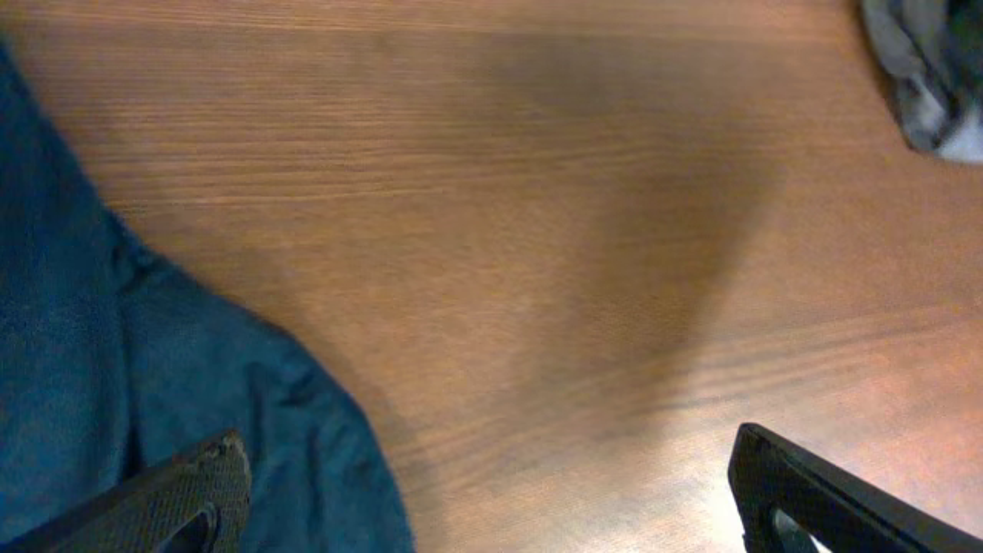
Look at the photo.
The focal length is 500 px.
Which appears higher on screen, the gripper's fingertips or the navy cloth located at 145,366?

the navy cloth located at 145,366

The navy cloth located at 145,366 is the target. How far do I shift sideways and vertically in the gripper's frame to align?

left: 15.5 centimeters, down: 6.1 centimeters

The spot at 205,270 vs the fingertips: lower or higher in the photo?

higher

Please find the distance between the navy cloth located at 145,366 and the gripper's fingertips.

19.9 centimeters

